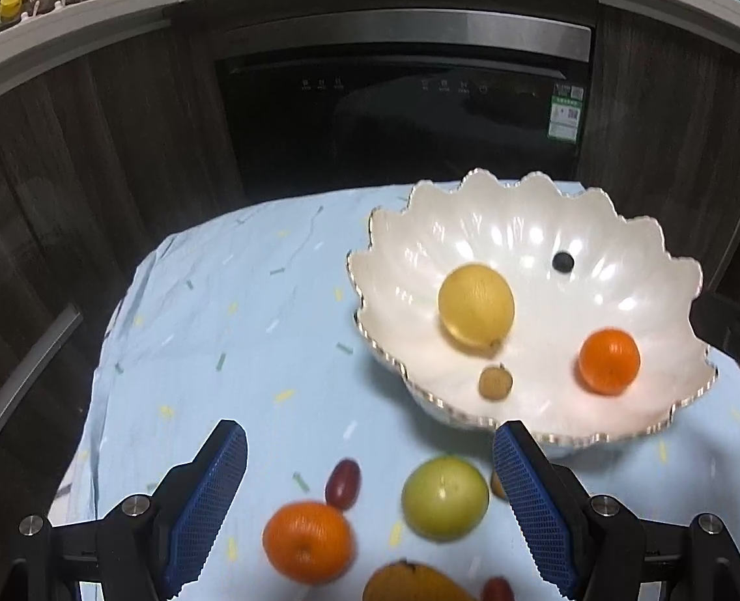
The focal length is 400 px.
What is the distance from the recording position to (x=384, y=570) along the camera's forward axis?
6.22 inches

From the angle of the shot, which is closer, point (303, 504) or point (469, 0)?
point (303, 504)

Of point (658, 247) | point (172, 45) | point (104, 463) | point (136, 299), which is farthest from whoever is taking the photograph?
point (172, 45)

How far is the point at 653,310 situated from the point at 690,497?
0.157 meters

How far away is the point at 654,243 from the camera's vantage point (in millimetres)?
284

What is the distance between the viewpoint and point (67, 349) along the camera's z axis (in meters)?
0.448

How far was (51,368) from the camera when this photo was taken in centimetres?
41.9

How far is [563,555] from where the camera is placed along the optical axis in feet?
0.200

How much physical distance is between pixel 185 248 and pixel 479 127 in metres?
0.426

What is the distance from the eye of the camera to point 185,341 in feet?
1.020

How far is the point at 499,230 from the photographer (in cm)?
35.9

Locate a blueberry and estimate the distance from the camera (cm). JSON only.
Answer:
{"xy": [563, 263], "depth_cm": 33.5}

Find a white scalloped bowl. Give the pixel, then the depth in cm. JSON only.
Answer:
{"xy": [413, 242], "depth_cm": 33.1}

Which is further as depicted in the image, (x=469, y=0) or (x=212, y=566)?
(x=469, y=0)

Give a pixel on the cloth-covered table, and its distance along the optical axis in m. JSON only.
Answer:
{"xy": [243, 321], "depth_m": 0.326}

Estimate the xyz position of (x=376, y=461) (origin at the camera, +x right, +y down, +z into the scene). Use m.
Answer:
(0.004, 0.099, 0.233)

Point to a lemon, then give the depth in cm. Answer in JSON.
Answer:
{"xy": [475, 305], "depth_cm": 25.8}

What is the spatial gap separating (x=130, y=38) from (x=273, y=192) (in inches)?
15.71

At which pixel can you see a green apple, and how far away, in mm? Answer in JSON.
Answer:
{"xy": [445, 496], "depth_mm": 177}

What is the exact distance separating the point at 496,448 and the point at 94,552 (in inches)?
4.31

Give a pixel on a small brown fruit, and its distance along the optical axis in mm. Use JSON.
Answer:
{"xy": [496, 381], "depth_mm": 243}

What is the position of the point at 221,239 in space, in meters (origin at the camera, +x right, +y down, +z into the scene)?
(-0.165, -0.069, 0.420)

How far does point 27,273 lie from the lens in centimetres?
36.8
